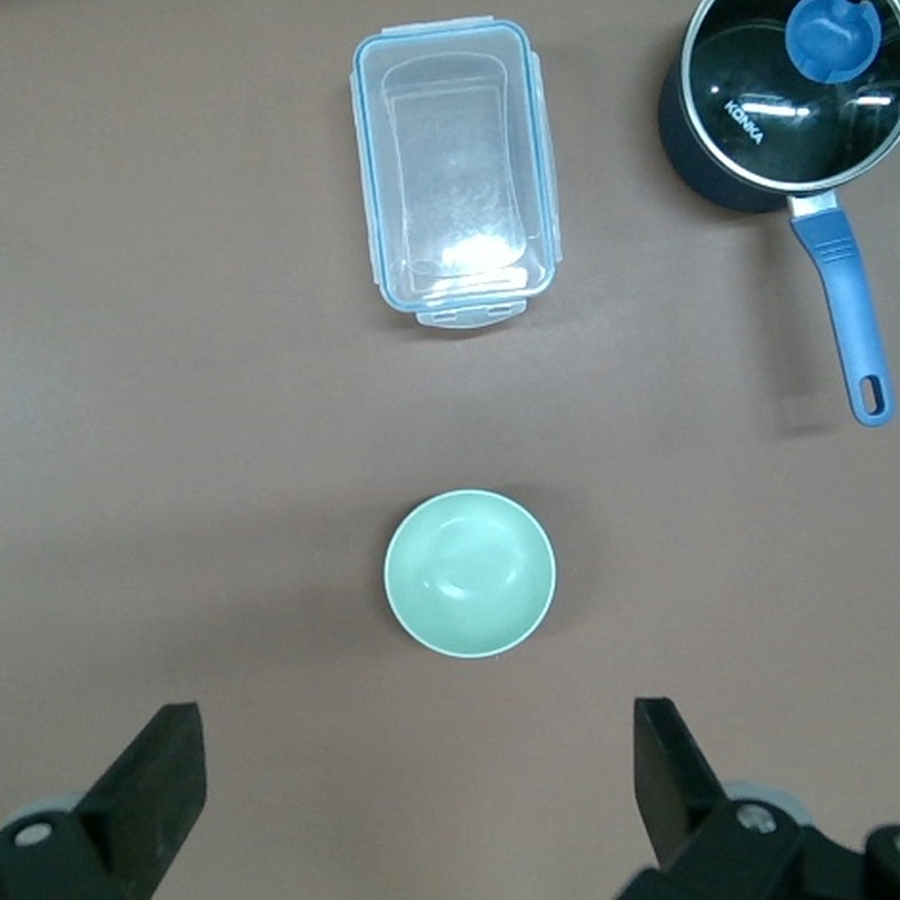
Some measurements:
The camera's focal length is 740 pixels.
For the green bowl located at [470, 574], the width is 5.5 inches.
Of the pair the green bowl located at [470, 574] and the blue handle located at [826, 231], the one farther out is the green bowl.
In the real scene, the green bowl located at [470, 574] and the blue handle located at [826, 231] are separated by 15.1 inches, point to point.
